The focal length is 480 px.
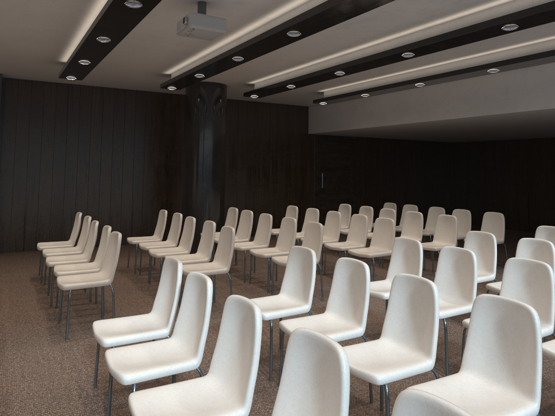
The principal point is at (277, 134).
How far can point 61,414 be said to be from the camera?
298cm

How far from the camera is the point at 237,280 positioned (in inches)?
261

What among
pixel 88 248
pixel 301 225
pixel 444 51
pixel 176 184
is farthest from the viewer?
pixel 301 225

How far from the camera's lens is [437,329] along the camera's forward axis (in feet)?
8.96

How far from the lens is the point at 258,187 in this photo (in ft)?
36.6

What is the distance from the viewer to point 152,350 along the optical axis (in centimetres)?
284

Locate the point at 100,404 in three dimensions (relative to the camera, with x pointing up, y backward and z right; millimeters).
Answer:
(-1764, -3099, -1154)

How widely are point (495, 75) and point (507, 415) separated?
20.7 ft

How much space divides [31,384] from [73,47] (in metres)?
4.36

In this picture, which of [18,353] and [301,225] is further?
[301,225]

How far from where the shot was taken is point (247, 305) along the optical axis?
2.34 m

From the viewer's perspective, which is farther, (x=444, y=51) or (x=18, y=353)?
(x=444, y=51)

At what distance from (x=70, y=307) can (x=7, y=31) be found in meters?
3.31

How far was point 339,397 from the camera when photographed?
5.56 feet

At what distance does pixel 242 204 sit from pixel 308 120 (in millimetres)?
2739

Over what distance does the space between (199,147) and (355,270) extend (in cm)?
563

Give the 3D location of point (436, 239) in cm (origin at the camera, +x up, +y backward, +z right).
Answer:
(-160, -727, 243)

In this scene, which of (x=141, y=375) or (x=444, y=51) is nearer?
(x=141, y=375)

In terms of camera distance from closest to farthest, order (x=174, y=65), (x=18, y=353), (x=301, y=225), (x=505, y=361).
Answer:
(x=505, y=361), (x=18, y=353), (x=174, y=65), (x=301, y=225)

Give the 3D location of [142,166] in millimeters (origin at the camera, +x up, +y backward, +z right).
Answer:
(-659, -9808, -2792)

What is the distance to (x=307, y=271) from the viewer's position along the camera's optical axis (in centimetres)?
394

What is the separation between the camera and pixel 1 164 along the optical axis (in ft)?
28.0

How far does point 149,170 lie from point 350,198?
5.40 meters
